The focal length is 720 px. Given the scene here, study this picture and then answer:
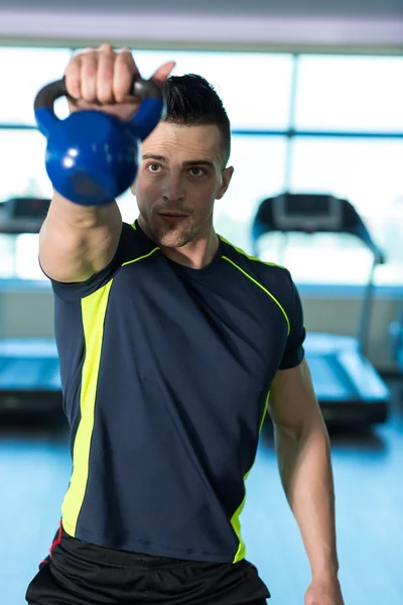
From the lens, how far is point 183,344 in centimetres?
118

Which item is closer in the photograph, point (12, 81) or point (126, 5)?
point (126, 5)

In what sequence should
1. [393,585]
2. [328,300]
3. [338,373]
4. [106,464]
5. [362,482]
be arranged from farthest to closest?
1. [328,300]
2. [338,373]
3. [362,482]
4. [393,585]
5. [106,464]

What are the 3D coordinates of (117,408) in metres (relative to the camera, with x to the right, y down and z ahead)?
(-0.14, 0.17, 1.16)

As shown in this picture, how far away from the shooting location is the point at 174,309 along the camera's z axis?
1188mm

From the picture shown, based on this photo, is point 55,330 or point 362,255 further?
point 362,255

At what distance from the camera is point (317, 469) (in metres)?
1.36

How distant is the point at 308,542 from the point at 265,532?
158 cm

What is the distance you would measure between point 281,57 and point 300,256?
7.82 ft

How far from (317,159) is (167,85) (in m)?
5.23

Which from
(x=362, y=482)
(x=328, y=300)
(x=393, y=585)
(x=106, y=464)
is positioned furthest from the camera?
(x=328, y=300)

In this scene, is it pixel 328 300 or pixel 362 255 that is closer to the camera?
pixel 328 300

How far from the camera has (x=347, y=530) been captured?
2.88 meters

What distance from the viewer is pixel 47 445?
359 cm

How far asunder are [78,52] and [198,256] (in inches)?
19.5

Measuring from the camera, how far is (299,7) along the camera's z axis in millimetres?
4777

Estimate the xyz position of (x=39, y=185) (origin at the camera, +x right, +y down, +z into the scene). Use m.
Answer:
(-1.31, -0.95, 5.85)

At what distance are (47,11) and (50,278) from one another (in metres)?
4.18

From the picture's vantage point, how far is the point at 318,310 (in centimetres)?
519

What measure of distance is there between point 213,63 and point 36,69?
137cm

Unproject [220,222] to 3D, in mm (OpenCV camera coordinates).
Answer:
(216, -930, 8391)

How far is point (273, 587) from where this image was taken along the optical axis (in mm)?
2496

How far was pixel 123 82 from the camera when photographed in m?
0.80
